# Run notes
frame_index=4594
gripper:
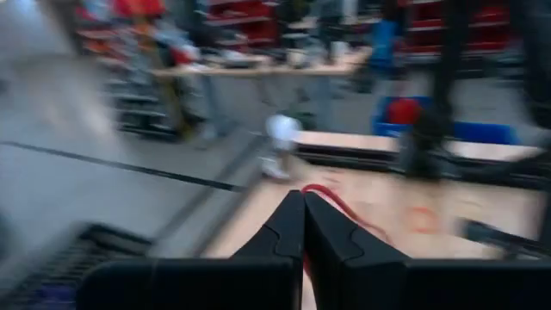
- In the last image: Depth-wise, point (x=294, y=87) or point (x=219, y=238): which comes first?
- point (x=219, y=238)
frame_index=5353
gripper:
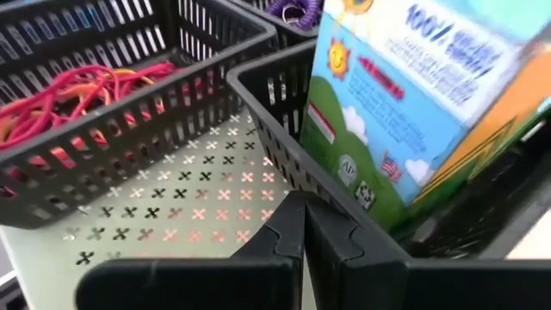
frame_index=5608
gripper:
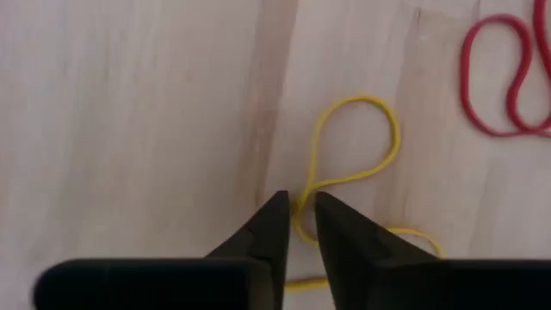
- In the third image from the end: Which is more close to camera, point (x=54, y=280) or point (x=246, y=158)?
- point (x=54, y=280)
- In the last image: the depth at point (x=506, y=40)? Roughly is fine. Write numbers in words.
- twelve centimetres
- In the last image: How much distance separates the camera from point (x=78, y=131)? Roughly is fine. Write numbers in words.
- ten centimetres
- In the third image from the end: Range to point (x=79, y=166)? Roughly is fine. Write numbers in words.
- two hundred seventy-five centimetres
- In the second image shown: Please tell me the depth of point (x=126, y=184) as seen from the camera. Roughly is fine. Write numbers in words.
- fourteen centimetres
